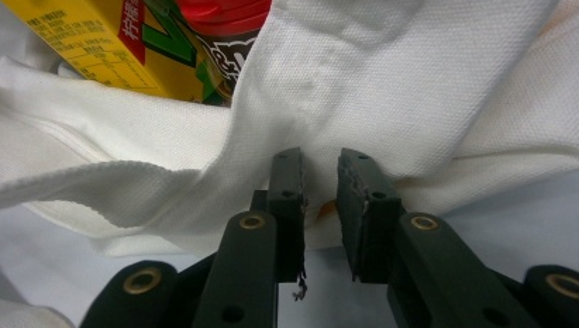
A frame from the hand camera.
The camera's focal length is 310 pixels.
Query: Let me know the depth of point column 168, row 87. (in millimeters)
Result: 127 mm
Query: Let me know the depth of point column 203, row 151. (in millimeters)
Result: 112 mm
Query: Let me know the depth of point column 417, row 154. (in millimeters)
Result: 89 mm
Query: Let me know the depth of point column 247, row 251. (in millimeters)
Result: 58 mm
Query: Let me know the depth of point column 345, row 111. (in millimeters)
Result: 101 mm
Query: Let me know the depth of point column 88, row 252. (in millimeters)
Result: 149 mm
